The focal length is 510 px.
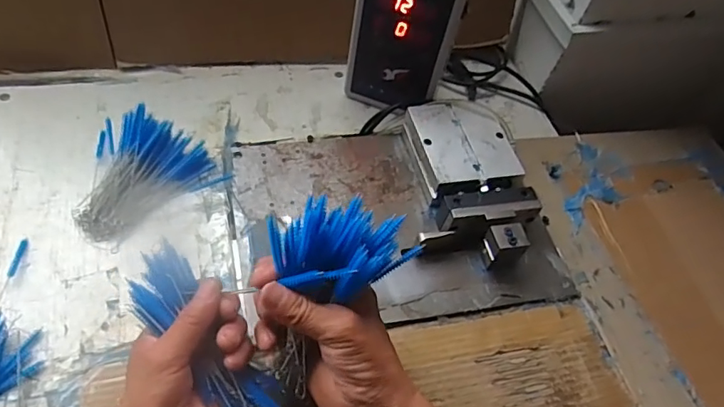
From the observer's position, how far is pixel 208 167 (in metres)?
0.544

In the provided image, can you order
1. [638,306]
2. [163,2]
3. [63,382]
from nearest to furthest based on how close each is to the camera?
1. [63,382]
2. [638,306]
3. [163,2]

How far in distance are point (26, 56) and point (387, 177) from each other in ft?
1.507

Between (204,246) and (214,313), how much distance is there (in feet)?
0.461

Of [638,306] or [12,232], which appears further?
[638,306]

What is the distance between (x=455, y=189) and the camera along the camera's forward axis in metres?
0.519

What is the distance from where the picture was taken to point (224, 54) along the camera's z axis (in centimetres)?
64.6

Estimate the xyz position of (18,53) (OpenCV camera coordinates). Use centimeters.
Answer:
(-41.3, -18.0, 59.5)

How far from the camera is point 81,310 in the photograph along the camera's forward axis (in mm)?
433

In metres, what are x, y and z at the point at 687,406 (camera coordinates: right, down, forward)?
(0.281, 0.176, 0.458)

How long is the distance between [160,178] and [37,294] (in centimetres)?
15.6

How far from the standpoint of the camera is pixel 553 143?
62.6 centimetres

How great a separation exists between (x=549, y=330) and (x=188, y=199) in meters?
0.376

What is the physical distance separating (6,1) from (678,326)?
796 mm

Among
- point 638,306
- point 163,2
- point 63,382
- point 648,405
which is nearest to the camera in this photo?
point 63,382

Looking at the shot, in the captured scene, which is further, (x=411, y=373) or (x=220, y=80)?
(x=220, y=80)

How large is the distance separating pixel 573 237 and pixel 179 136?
1.423 feet

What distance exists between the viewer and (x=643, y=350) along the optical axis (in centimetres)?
48.4

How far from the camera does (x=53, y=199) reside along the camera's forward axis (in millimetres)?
497

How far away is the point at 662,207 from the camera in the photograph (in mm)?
600

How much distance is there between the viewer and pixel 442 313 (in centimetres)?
47.1

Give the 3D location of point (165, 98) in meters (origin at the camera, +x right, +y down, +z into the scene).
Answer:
(-0.235, -0.126, 0.601)

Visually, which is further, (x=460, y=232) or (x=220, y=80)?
(x=220, y=80)
